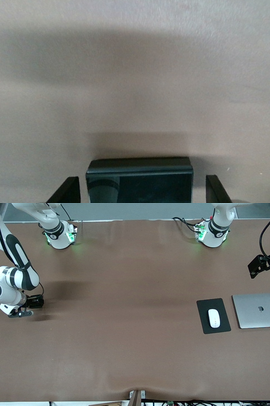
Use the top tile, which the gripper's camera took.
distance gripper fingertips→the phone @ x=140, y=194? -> 0.9 inches
